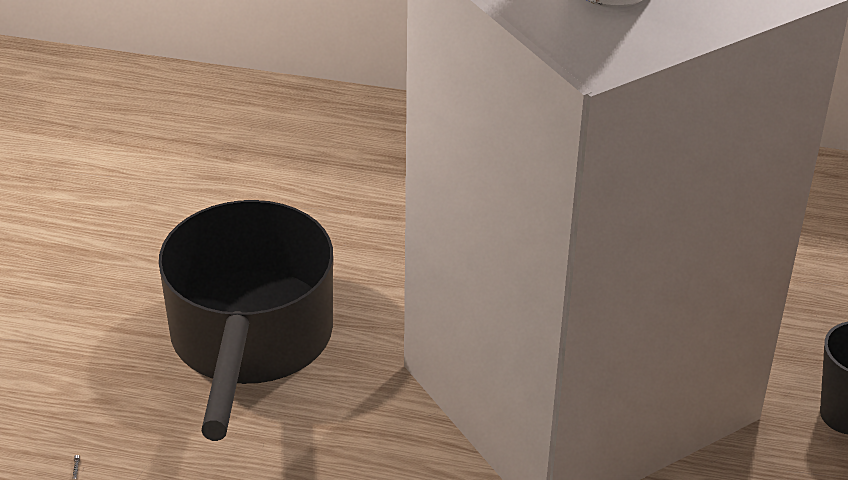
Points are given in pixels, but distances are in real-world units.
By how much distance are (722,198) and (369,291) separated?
19.24 inches

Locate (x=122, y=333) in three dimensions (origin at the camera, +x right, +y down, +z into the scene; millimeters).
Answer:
(-304, 94, 1635)

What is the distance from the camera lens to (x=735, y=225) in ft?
4.407

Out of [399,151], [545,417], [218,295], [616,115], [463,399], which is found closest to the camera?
[616,115]

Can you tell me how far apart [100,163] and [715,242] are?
2.606 ft

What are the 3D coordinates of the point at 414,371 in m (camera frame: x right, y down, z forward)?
(-0.009, 0.129, 1.588)

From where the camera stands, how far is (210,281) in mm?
1690

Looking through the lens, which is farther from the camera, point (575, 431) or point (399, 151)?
point (399, 151)

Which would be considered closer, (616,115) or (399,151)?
(616,115)

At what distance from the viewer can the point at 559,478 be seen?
4.658 ft

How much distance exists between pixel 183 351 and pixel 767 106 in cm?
63.6

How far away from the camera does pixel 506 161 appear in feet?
4.197

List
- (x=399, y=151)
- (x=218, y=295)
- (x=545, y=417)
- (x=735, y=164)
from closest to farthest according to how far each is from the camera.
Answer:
(x=735, y=164), (x=545, y=417), (x=218, y=295), (x=399, y=151)

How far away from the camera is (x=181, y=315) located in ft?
5.100

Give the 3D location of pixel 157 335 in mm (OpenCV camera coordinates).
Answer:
(-268, 96, 1634)

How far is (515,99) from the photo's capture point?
4.046 feet

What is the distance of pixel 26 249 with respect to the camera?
1.730 metres

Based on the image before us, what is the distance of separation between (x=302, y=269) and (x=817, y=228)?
1.857 ft

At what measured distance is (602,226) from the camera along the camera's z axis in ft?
4.078

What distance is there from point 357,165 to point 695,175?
646mm

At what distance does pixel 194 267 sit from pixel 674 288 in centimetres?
54.5

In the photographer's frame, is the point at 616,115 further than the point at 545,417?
No

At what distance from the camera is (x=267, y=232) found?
1670 millimetres
